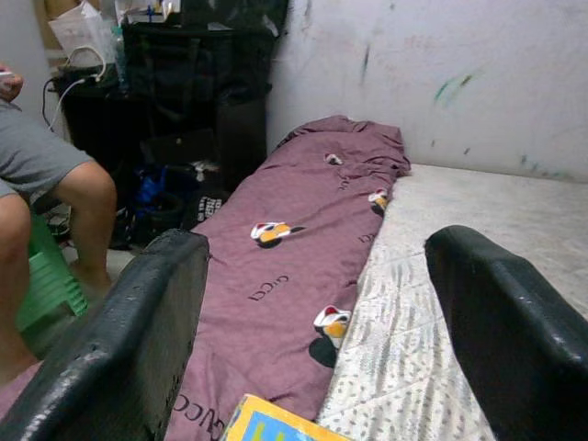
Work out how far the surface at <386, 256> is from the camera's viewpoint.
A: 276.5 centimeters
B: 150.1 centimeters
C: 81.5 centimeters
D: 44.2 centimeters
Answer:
C
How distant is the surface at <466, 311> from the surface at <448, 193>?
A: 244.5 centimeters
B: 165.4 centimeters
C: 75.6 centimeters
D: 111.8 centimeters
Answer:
D
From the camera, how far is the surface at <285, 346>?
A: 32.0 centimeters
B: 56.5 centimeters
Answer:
B
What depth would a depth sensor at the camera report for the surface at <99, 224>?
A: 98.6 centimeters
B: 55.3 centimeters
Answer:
A
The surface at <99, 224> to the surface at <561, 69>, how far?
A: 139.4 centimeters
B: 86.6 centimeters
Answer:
A
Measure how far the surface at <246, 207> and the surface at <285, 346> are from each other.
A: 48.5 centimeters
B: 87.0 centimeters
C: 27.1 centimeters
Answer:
A
